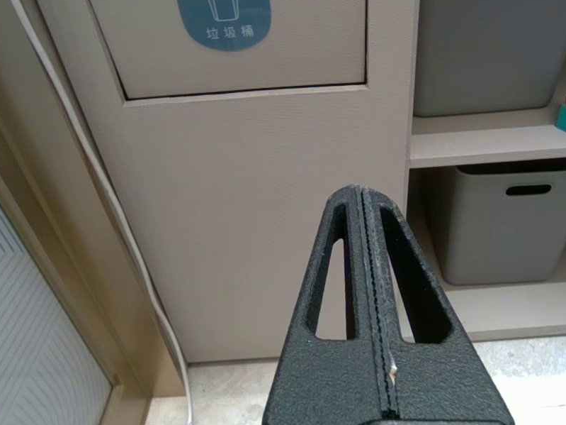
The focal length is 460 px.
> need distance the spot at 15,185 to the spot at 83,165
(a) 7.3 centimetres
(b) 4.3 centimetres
(a)
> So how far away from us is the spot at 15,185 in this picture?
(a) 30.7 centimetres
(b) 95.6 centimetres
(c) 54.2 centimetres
(c)
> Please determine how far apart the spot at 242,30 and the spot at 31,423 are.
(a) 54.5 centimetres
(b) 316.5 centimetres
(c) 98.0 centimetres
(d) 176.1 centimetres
(a)
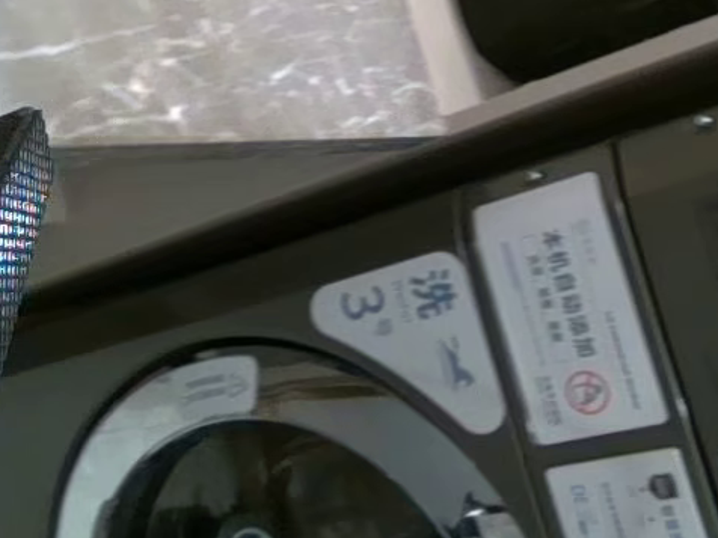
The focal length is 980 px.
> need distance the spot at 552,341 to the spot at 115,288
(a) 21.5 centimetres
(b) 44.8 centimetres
(b)
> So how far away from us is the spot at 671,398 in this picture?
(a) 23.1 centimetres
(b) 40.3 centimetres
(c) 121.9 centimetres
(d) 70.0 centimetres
(d)
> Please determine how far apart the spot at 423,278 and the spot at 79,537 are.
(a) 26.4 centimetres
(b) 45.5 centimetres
(b)
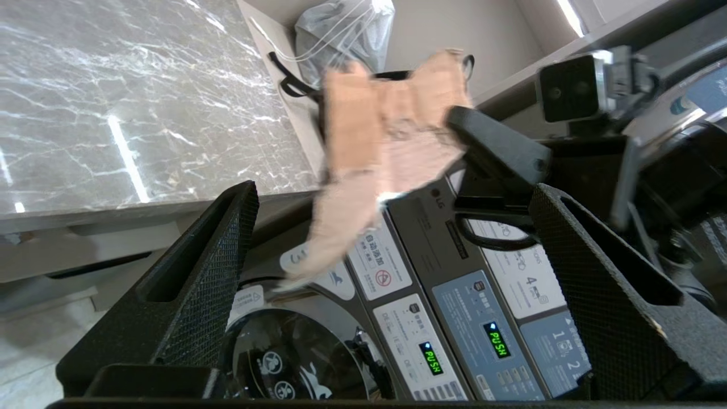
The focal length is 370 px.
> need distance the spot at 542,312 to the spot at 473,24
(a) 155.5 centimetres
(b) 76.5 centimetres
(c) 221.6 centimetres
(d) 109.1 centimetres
(b)
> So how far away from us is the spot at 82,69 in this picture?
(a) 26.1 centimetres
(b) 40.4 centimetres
(b)
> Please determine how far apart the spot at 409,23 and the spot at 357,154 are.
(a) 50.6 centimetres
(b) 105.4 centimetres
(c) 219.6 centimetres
(b)
